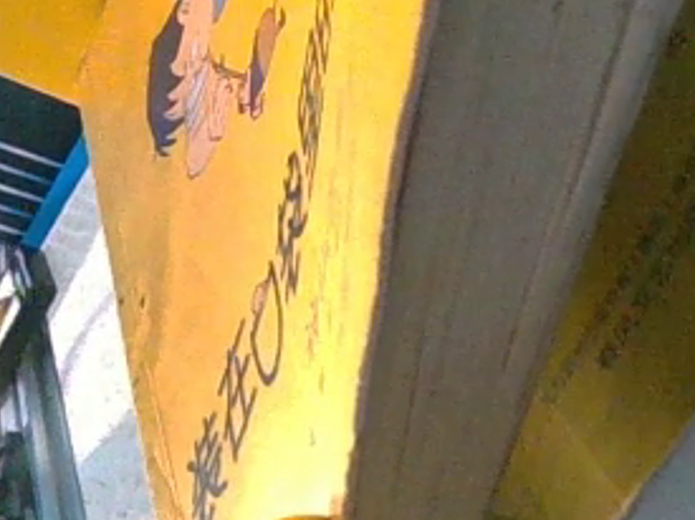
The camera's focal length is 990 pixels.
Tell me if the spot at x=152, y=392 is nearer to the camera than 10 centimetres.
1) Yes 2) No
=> 2)
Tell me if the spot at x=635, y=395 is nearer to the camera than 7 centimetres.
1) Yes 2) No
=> 2)
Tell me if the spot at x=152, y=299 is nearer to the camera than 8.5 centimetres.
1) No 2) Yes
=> 1)
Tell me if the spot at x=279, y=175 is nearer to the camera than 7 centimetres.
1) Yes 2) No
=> 2)
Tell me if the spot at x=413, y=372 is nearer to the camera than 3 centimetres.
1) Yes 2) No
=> 2)
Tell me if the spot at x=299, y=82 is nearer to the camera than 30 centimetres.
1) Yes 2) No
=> 1)
